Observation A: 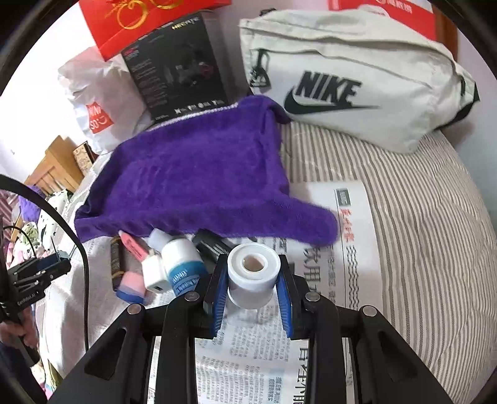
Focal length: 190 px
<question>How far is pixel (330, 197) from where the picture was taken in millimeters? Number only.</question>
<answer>186</answer>
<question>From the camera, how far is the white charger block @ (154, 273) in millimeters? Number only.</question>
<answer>155</answer>
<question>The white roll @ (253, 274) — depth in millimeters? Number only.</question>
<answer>97</answer>
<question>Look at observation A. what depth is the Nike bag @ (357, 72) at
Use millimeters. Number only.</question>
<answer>164</answer>
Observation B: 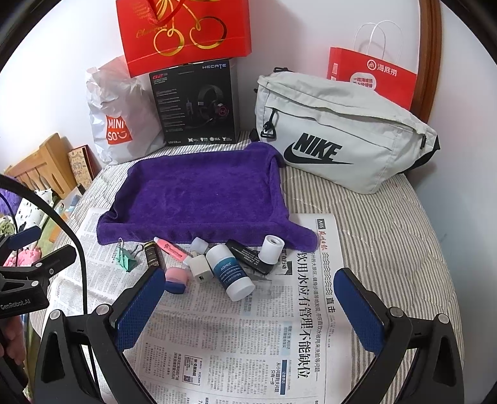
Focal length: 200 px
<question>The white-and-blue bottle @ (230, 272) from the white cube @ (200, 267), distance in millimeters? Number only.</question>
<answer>44</answer>
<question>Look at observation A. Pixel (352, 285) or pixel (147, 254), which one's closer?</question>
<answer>pixel (352, 285)</answer>
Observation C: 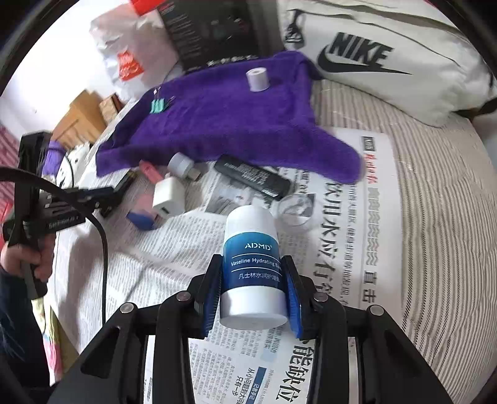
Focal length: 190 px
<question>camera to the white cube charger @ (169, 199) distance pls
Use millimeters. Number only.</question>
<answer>158</answer>
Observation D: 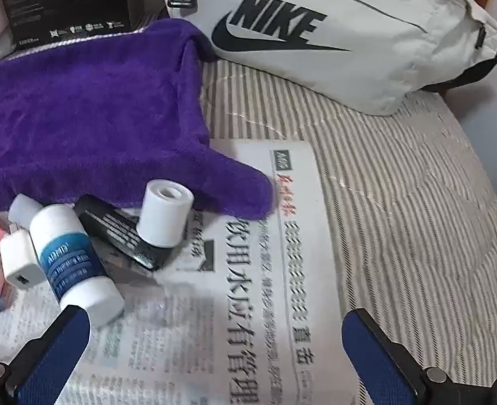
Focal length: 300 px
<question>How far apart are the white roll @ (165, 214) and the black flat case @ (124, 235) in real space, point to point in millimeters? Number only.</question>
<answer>36</answer>
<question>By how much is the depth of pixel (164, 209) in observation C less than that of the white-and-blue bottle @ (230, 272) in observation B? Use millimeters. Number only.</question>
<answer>68</answer>
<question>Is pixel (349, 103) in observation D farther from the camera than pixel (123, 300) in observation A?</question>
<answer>Yes</answer>
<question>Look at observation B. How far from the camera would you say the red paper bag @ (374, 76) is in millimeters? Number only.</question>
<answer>327</answer>
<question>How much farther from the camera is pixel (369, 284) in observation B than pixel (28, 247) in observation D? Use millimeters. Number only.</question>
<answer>90</answer>
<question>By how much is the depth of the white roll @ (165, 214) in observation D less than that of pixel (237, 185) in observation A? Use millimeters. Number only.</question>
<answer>59</answer>
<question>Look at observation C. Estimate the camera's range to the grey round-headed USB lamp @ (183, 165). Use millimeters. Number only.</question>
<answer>184</answer>
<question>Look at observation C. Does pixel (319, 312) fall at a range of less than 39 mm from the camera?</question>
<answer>No</answer>
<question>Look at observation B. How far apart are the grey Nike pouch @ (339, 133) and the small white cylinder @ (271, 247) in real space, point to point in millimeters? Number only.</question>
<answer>245</answer>
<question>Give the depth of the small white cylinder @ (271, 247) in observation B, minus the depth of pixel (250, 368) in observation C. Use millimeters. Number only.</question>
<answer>156</answer>
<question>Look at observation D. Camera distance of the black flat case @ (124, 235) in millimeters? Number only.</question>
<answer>176</answer>
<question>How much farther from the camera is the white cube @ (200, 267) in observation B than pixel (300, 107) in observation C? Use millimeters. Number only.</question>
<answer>88</answer>
